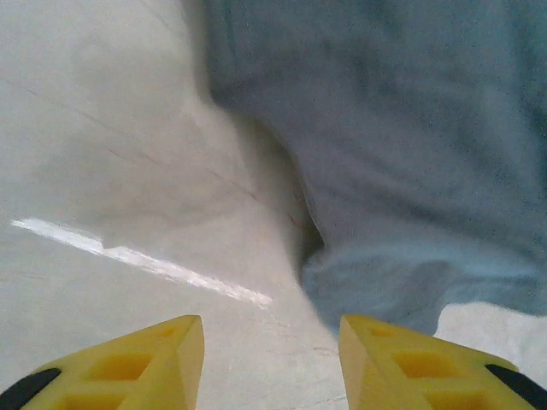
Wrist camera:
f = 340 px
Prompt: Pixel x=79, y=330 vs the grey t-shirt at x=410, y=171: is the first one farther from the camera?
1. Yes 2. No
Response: 2. No

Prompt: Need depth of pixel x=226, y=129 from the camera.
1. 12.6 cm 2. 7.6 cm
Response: 1. 12.6 cm

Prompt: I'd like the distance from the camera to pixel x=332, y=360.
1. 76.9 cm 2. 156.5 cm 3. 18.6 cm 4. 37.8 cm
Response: 3. 18.6 cm

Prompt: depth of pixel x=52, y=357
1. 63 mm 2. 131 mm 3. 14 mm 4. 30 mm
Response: 2. 131 mm

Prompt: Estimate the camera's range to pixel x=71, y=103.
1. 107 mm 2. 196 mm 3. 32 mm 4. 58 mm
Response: 1. 107 mm

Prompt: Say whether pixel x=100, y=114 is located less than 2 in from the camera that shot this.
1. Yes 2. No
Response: 2. No

